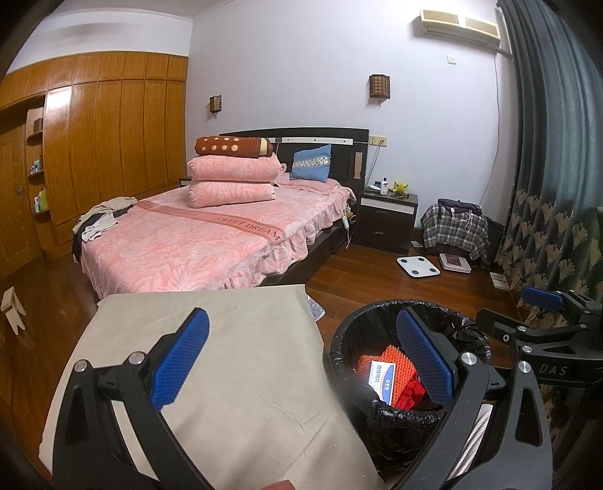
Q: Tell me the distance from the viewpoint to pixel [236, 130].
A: The camera is 2.64 metres from pixel [236, 130].
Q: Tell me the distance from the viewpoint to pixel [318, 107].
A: The camera is 2.09 metres from pixel [318, 107].
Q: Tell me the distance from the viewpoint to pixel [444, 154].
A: The camera is 1.72 metres from pixel [444, 154].
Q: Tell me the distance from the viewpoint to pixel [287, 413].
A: The camera is 0.29 metres from pixel [287, 413].
